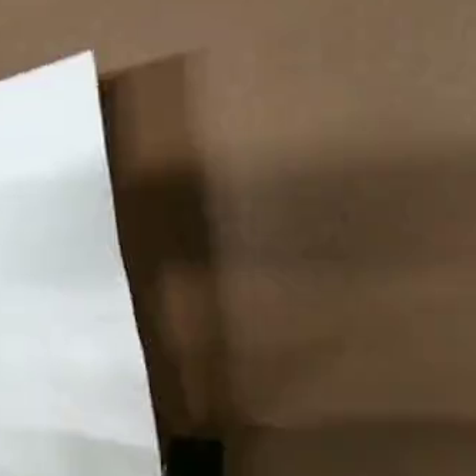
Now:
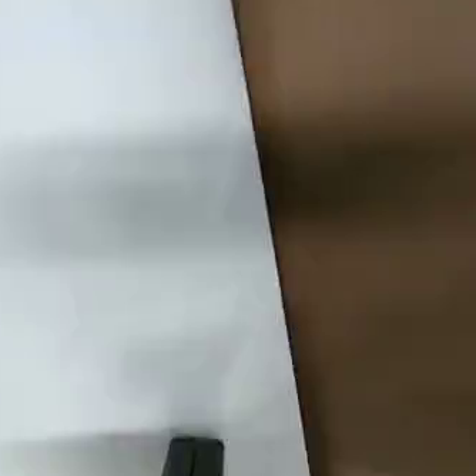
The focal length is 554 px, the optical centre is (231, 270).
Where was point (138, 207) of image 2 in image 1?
out of view
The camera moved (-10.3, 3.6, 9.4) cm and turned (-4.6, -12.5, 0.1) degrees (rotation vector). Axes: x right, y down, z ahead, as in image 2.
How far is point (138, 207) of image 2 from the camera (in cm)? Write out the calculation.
Match in image 1: out of view, so can't triangulate
Depth by eye ≈ 14.5 cm
